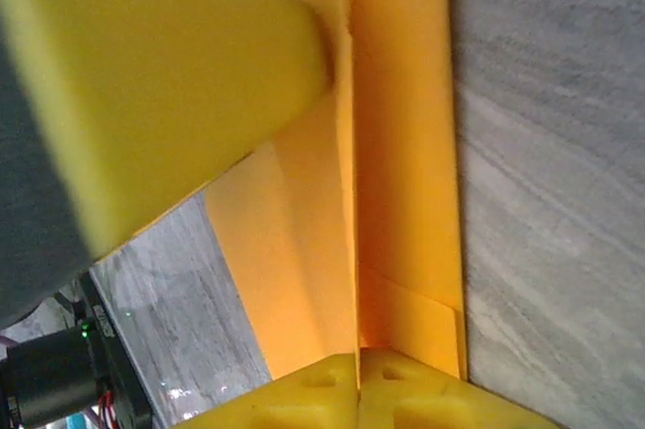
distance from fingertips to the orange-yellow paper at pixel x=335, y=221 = 1.1 inches.
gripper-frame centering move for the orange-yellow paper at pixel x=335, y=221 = 0.2 inches left; 0.9 inches up.
